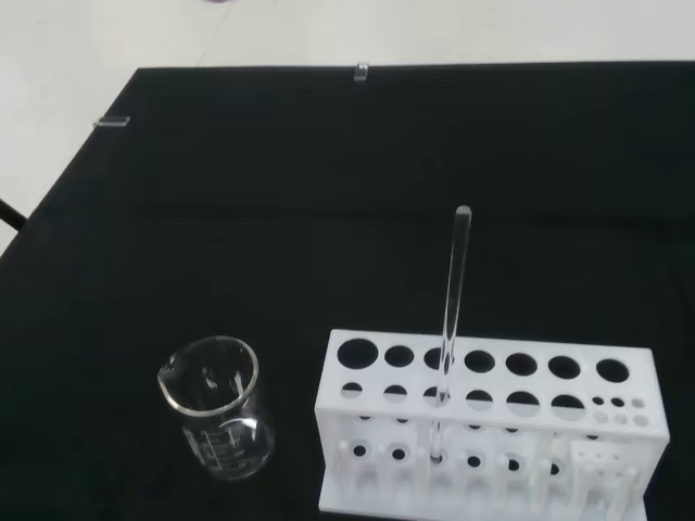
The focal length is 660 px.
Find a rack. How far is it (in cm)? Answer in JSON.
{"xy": [489, 417], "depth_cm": 43.4}
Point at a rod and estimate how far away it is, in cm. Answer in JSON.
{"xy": [451, 305], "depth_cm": 38.7}
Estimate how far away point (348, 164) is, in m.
0.80
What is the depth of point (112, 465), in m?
0.53
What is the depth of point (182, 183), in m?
0.80
